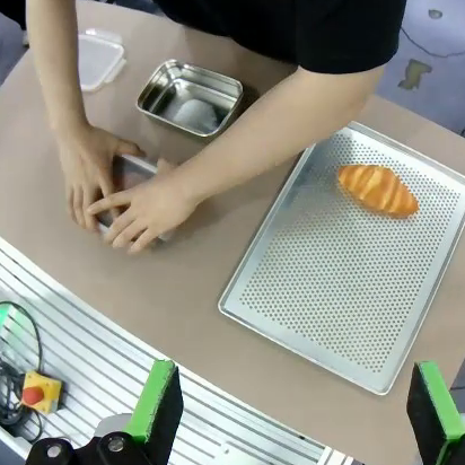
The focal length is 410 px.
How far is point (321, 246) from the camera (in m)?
0.673
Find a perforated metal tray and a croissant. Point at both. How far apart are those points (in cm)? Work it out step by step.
Perforated metal tray: at (334, 280), depth ≈ 66.1 cm
Croissant: at (377, 187), depth ≈ 64.3 cm
Gap in the image plane ≈ 16.4 cm
Depth gap = 66.1 − 64.3 = 1.8 cm
Distance = √(gap in the image plane² + depth gap²) = √(16.4² + 1.8²) = 16.5 cm
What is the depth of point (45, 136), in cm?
74.0
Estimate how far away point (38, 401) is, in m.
0.675
